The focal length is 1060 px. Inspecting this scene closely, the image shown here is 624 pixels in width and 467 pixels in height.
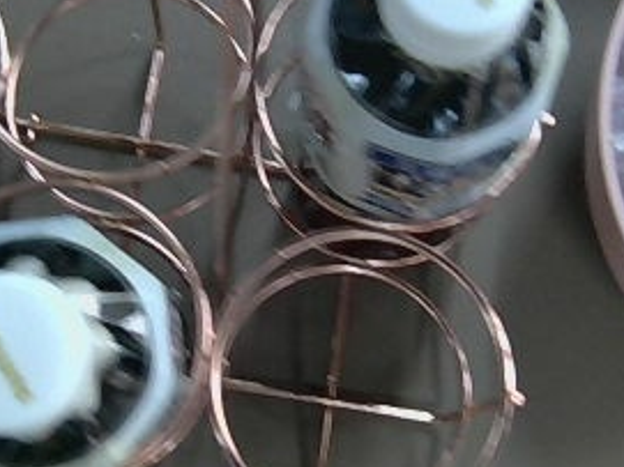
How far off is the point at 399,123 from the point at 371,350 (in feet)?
0.59

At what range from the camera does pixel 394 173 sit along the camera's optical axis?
0.903 ft

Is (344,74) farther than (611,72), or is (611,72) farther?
(611,72)

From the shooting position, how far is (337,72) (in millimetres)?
254

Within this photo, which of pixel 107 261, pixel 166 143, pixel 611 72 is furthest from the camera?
pixel 166 143

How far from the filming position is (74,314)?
0.21 m

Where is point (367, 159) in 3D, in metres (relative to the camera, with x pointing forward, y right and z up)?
(0.273, 0.014, 0.019)

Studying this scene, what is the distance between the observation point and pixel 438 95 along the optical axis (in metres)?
0.25

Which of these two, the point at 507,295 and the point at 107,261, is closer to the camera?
the point at 107,261

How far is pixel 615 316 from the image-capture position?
0.43 meters

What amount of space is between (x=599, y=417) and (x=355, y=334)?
101 millimetres

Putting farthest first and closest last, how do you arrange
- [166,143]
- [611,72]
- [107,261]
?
[166,143], [611,72], [107,261]

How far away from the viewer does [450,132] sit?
25.3 cm

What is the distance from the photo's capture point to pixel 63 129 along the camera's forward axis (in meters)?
0.42

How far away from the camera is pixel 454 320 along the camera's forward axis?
42.3cm

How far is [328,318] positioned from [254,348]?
0.03 m

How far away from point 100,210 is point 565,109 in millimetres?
193

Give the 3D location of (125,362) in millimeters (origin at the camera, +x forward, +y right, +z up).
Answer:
(231, -41, -28)

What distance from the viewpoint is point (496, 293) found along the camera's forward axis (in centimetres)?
42.6

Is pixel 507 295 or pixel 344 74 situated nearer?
pixel 344 74

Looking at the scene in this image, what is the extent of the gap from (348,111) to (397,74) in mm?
16

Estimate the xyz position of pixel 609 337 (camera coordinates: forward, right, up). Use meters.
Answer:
(0.426, 0.118, -0.041)

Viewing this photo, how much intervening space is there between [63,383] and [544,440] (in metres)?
0.26
